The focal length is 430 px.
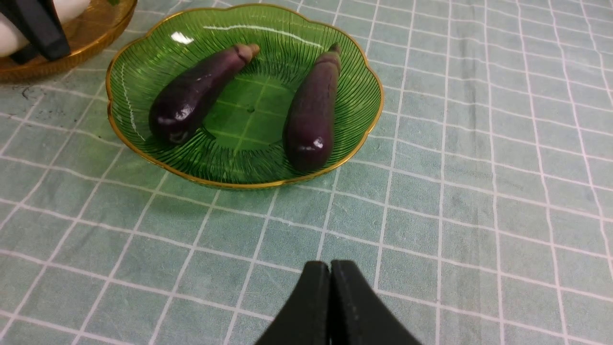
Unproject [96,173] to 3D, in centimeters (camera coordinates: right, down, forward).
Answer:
(-18.4, -0.5, 36.7)

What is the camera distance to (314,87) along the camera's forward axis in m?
0.403

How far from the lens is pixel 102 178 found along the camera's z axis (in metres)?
0.365

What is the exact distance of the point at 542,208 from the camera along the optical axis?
1.285 ft

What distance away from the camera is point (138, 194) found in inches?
14.13

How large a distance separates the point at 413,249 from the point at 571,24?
0.454 meters

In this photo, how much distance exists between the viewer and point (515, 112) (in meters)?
0.471

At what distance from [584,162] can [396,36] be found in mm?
255

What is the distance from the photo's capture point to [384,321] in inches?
3.28

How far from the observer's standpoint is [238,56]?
44.2 cm

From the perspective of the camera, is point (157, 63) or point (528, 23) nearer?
point (157, 63)

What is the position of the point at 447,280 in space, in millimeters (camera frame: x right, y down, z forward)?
(103, 78, 340)

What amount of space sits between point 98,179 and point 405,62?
348 millimetres

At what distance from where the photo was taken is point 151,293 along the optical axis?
12.22 inches

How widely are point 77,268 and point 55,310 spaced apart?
0.032 m

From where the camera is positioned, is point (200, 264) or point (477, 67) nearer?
point (200, 264)

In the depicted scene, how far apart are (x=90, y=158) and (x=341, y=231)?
223mm

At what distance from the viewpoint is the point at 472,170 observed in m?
0.412

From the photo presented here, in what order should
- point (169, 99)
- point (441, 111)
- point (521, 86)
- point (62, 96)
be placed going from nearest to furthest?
1. point (169, 99)
2. point (62, 96)
3. point (441, 111)
4. point (521, 86)

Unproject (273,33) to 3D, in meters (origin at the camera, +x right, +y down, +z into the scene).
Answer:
(-0.046, -0.159, 0.471)

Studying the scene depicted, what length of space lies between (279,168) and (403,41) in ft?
0.854

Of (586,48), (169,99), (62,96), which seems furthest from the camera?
(586,48)

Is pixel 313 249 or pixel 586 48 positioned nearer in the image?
pixel 313 249
